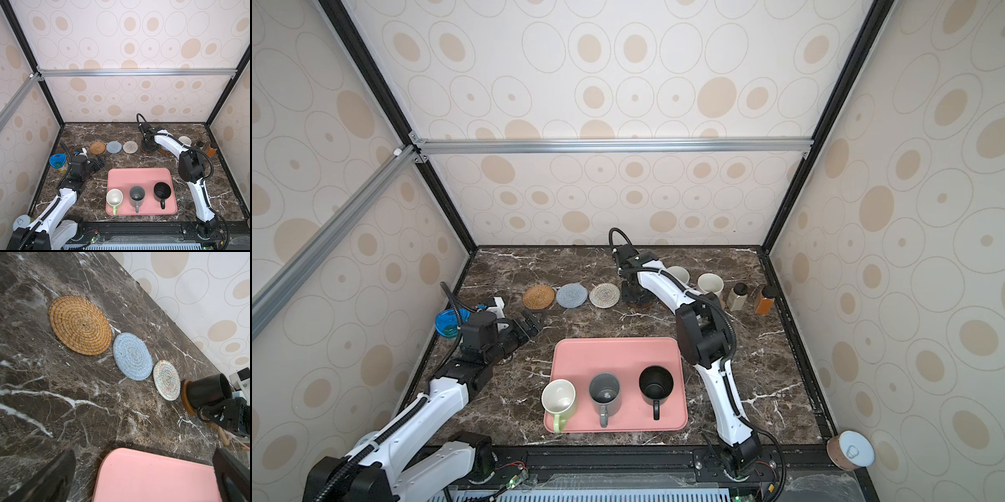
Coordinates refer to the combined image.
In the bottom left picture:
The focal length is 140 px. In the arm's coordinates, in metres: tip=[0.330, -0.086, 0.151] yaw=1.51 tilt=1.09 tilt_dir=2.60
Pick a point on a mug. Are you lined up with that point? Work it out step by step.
Mug: pixel (206, 390)
Going straight down, the gripper lands at: (72, 453)
Gap right in the image ≈ 0.284 m
Gap up in the image ≈ 0.133 m
Image right, in the arm's axes = (cos(yaw), sin(yaw)) = (cos(1.51), sin(1.51)) = (0.061, 0.998)
Image up, in the arm's axes = (-sin(yaw), cos(yaw)) = (-0.998, 0.061)
Move = gap right · image right + gap up · image up = 0.284 · (0.061, 0.998) + 0.133 · (-0.998, 0.061) = (-0.115, 0.292) m
Target = tip + move = (0.330, -0.086) + (-0.115, 0.292) = (0.215, 0.206) m
Distance to move = √((-0.115)² + 0.292²) = 0.314 m
Lined up (within 0.02 m)? 0.314 ≥ 0.02, so no
